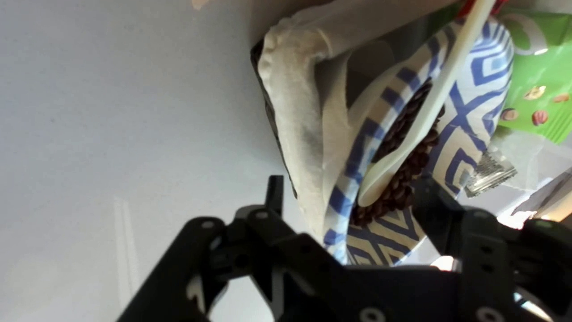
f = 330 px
A straight line from the surface at (322, 174) to the green packet seen at (536, 84) would be 6.0 in long.
The range from the camera to the green packet seen at (536, 84) is 8.2 in.
The z-distance from the camera to the basket seen at (292, 103) is 6.2 in.
